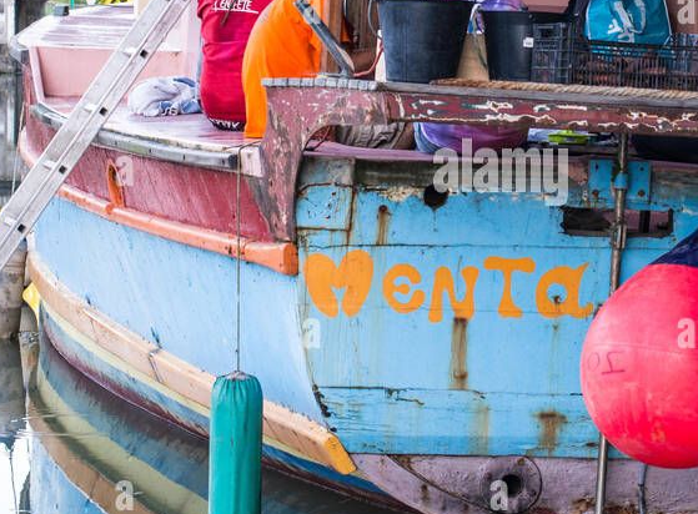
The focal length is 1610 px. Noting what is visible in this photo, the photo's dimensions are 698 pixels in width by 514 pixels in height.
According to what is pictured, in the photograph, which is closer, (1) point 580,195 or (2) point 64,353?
(1) point 580,195

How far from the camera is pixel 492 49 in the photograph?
17.4 ft

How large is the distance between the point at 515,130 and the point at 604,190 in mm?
377

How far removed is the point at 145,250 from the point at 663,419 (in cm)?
319

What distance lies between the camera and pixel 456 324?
5631 millimetres

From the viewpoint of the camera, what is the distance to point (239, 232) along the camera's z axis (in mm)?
5966

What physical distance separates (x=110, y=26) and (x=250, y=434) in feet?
18.1

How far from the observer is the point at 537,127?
16.6 feet

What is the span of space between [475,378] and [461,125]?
2.96ft

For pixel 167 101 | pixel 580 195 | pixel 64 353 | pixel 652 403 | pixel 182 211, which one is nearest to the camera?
pixel 652 403

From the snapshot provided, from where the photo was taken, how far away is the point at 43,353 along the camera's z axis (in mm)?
10651

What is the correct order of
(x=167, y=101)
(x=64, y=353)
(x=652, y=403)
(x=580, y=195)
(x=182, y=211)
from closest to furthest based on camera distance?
(x=652, y=403), (x=580, y=195), (x=182, y=211), (x=167, y=101), (x=64, y=353)

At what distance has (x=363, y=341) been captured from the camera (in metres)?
5.64

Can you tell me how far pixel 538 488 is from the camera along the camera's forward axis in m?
5.82

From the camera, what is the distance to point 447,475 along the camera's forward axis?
5.78 meters

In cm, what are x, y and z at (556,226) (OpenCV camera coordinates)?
(72, -11, 555)

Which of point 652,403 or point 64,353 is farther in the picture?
point 64,353

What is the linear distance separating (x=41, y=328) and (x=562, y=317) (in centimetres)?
628

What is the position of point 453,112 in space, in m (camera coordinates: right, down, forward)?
(0.32, -0.44, 4.94)

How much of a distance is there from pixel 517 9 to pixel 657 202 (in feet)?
2.72

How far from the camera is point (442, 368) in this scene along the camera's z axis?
567 cm

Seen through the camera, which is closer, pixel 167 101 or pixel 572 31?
pixel 572 31

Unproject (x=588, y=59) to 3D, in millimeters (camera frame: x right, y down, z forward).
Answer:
(809, -670, 5383)
